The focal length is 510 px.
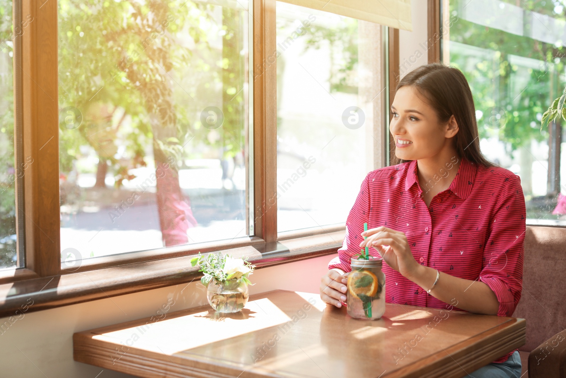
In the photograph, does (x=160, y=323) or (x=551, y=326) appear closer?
(x=160, y=323)

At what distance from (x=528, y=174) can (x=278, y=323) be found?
1994mm

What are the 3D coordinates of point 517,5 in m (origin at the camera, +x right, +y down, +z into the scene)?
(1.36, -1.06, 2.92)

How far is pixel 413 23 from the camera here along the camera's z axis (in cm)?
318

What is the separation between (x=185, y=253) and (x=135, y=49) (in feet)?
2.59

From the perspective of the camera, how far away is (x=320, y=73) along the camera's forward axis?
283 cm

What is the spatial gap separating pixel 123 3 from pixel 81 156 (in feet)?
1.89

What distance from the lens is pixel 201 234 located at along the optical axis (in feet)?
6.91

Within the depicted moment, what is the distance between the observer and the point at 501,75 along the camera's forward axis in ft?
9.70

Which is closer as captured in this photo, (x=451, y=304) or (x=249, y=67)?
(x=451, y=304)

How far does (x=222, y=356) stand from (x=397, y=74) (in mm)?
2470

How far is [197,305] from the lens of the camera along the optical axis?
1.86m

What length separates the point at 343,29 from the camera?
298cm

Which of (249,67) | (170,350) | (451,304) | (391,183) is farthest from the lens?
(249,67)

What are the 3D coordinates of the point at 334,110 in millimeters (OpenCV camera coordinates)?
(295, -449, 2904)

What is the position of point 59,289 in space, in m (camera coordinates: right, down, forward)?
(-0.64, 0.29, 1.44)

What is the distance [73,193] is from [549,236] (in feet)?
6.25

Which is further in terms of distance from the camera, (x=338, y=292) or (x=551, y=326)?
(x=551, y=326)

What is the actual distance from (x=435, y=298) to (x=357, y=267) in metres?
0.44

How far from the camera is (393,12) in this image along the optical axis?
2.89m

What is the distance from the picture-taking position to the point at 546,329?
6.89 ft

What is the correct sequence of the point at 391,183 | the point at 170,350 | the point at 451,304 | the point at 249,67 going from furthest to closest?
the point at 249,67 → the point at 391,183 → the point at 451,304 → the point at 170,350

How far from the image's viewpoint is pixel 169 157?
1983 millimetres
